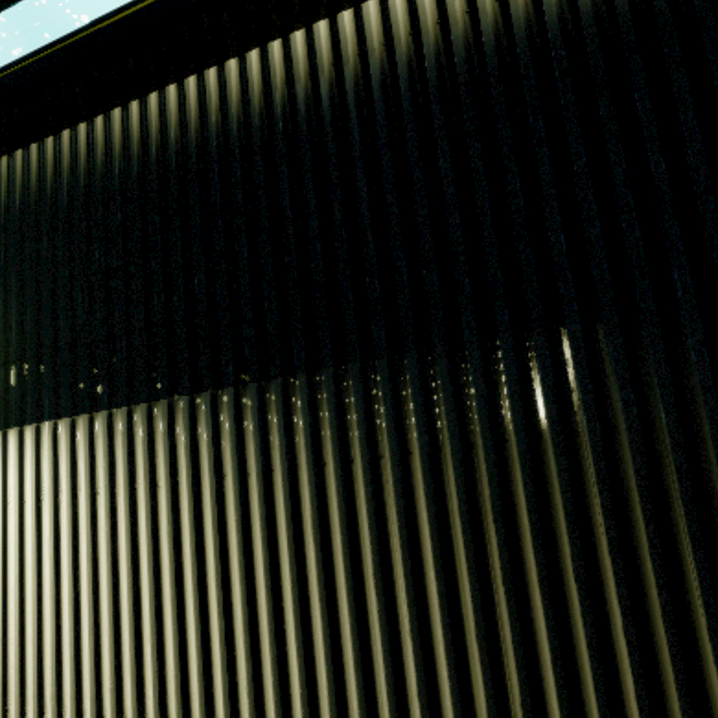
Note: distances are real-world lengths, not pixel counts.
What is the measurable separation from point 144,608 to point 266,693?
0.48 metres

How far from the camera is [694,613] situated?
1.40 metres

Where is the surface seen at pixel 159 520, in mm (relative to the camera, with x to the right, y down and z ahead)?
(-652, 529, 1815)

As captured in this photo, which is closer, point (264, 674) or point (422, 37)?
point (264, 674)

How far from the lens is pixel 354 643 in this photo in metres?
1.57

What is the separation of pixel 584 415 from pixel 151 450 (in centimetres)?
130

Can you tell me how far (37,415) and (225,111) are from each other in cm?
129

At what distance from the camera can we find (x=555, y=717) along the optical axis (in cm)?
142

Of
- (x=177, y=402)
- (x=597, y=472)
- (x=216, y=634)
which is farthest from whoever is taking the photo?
(x=177, y=402)

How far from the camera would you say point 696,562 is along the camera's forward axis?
56.2 inches

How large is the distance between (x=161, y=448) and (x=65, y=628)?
71 centimetres

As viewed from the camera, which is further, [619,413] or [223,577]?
[223,577]

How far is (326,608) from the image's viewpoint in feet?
5.29

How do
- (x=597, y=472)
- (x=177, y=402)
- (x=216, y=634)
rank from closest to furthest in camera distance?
(x=597, y=472)
(x=216, y=634)
(x=177, y=402)

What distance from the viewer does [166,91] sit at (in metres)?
2.19

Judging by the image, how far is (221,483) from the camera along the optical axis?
178cm

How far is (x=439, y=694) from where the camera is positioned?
4.88 ft

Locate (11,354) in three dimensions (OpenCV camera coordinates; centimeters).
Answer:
(-135, -2, 214)

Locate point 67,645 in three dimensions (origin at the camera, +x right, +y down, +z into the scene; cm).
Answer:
(-99, 97, 180)

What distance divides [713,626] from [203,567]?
131 cm

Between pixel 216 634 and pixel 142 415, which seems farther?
pixel 142 415

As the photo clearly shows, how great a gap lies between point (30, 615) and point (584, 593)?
1.77 metres

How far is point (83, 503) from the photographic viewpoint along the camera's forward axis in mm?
1907
